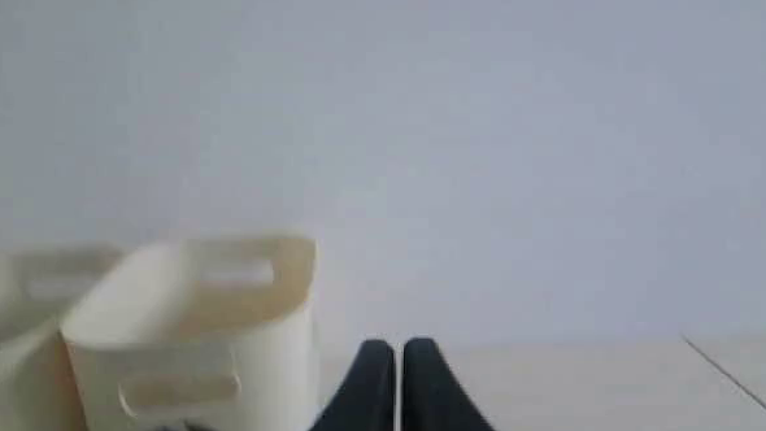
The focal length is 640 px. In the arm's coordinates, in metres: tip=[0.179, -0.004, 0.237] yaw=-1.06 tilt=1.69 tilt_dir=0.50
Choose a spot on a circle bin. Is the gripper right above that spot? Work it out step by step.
Circle bin: at (194, 369)
Spot straight below the gripper: below the picture
Offset right in the picture ≈ -0.150 m
Offset up in the picture ≈ 0.294 m
Picture right, in the arm's axes = (cos(yaw), sin(yaw)) = (cos(-1.06), sin(-1.06)) = (0.489, -0.872)
Picture up, in the arm's axes = (-sin(yaw), cos(yaw)) = (0.872, 0.489)
Move = offset right × picture right + offset up × picture up = -0.150 × (0.489, -0.872) + 0.294 × (0.872, 0.489) = (0.183, 0.275) m
Goal = tip + move = (0.179, -0.004) + (0.183, 0.275) = (0.362, 0.271) m
Distance to move = √(0.183² + 0.275²) = 0.330 m
Lined up (within 0.02 m)? 0.330 ≥ 0.02, so no
